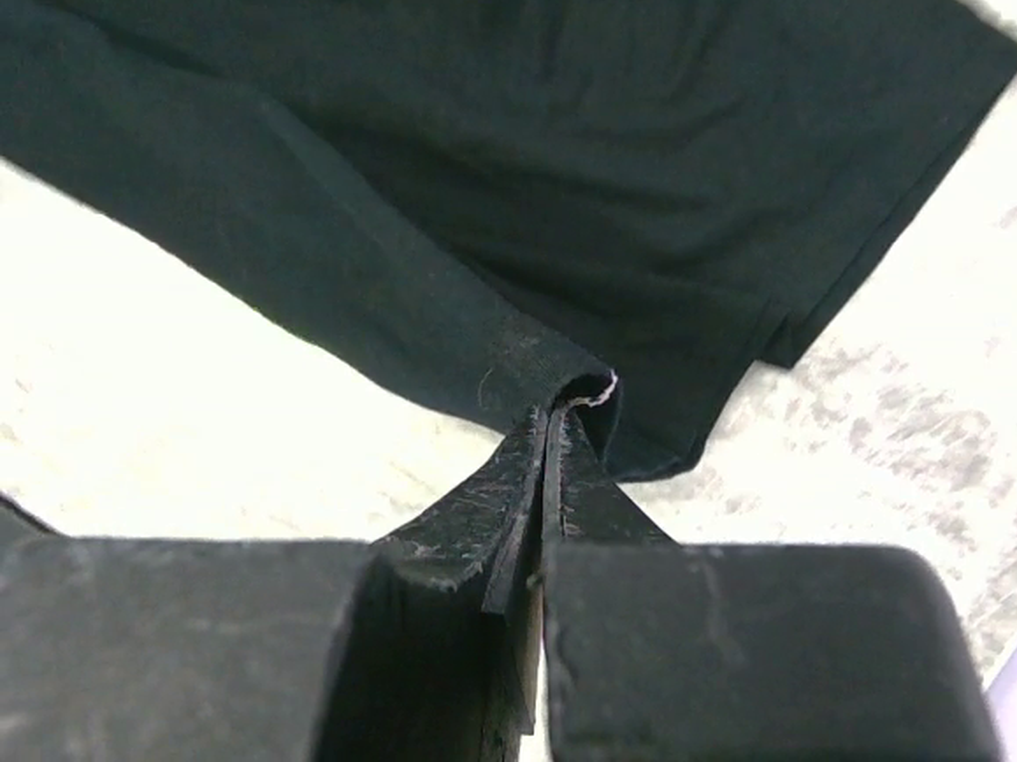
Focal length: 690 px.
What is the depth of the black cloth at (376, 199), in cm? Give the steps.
Physical size ≈ 42.5 cm
Endpoints: (79, 199), (924, 199)
Size in pixels = 924 − 79 = 845 px
Depth = focal length × physical size ÷ size in pixels = 690 × 42.5 ÷ 845 = 34.7 cm
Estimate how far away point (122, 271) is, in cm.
35.3
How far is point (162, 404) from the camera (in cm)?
35.4
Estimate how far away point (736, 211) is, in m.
0.339
